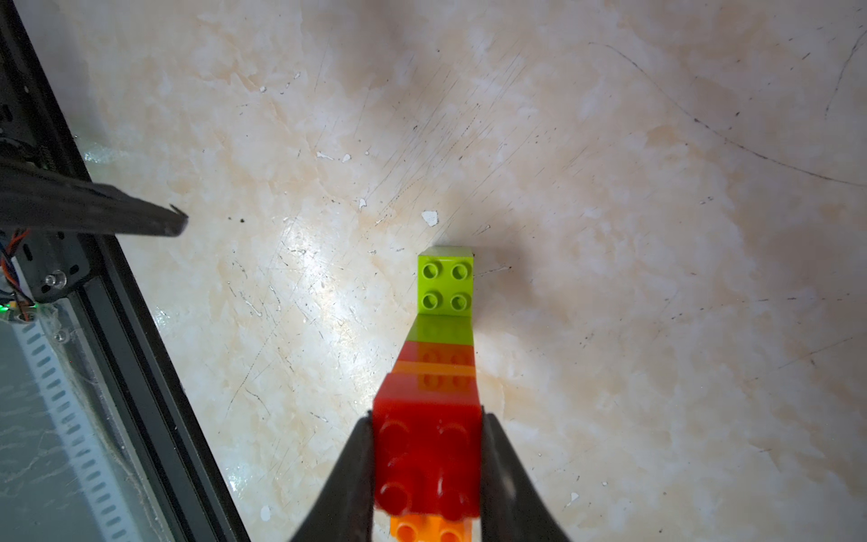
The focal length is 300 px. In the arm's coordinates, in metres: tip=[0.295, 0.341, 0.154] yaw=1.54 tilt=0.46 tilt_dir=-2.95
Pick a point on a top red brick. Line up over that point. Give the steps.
Top red brick: at (426, 457)
Going straight down, the gripper lands at: (425, 433)
Gap right in the image: about 0.002 m
Gap up in the image: about -0.002 m
Image right, in the arm's axes = (cos(yaw), sin(yaw)) = (cos(1.54), sin(1.54)) = (0.031, 1.000)
Image up, in the arm's axes = (-sin(yaw), cos(yaw)) = (-1.000, 0.031)
Move = gap right * image right + gap up * image up = 0.002 * (0.031, 1.000) + (-0.002) * (-1.000, 0.031) = (0.002, 0.002) m
Target = tip + move = (0.295, 0.341) + (0.002, 0.002) = (0.297, 0.343) m
Distance to move = sqrt(0.002^2 + 0.002^2) = 0.003 m
Already lined up (within 0.02 m)? 0.003 < 0.02, so yes
